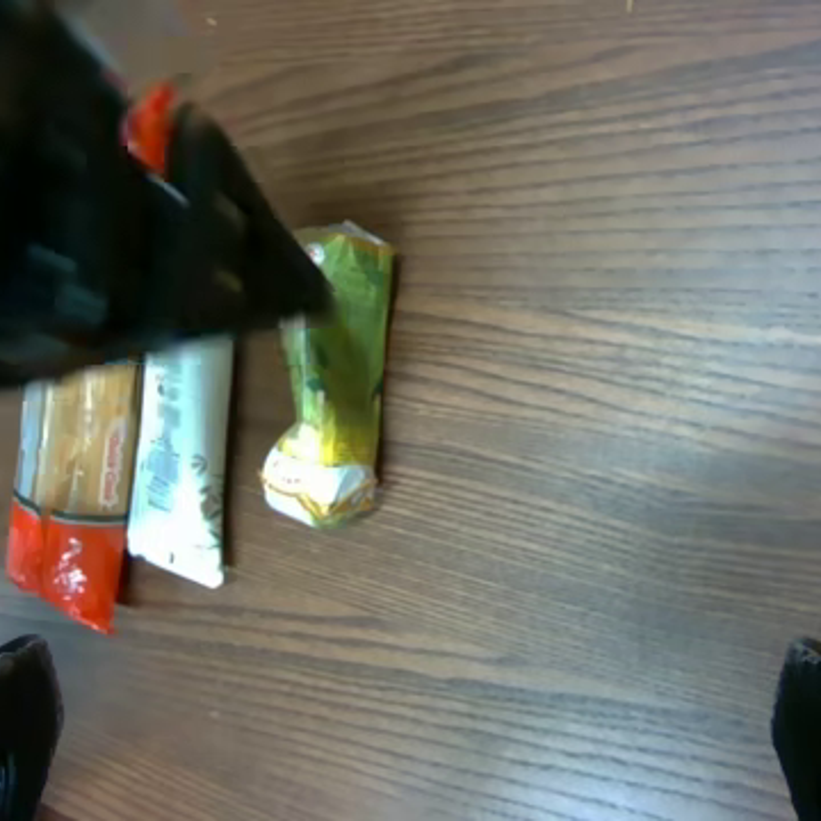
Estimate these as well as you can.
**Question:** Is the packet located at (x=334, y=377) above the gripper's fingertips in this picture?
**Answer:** Yes.

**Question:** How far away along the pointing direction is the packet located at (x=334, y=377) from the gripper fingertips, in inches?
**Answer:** The packet located at (x=334, y=377): 9.4 in.

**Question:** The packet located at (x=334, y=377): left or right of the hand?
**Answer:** Looks like left.

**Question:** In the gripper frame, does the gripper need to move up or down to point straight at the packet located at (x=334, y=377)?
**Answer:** It's down.

